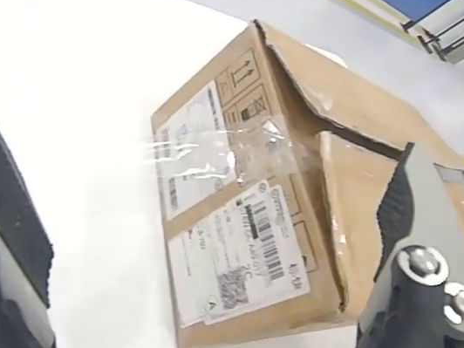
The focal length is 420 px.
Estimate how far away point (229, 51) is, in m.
0.371
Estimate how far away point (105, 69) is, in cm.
45.1
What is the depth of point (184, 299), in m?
0.342
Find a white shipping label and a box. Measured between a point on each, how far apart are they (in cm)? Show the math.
White shipping label: pixel (240, 260), depth ~ 30.5 cm
Box: pixel (279, 151), depth ~ 30.2 cm
Gap in the image plane ~ 8.5 cm
Depth gap = 30.5 - 30.2 = 0.3 cm
Straight-line distance = sqrt(gap in the image plane**2 + depth gap**2) = sqrt(8.5**2 + 0.3**2) = 8.5 cm
